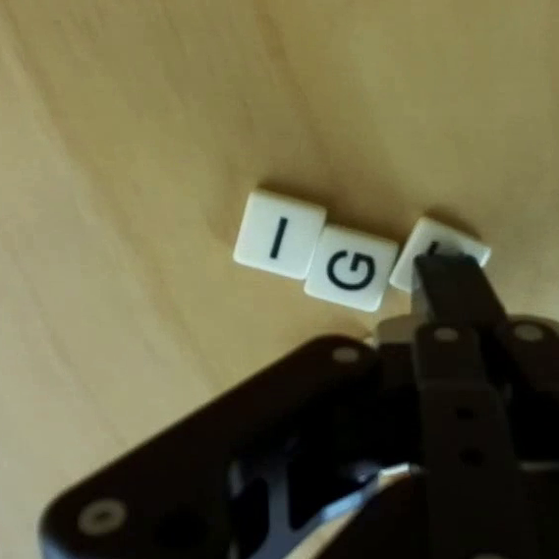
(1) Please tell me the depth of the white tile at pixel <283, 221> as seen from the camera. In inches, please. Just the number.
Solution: 6.7
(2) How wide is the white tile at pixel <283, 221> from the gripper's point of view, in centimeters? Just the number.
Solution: 1.8
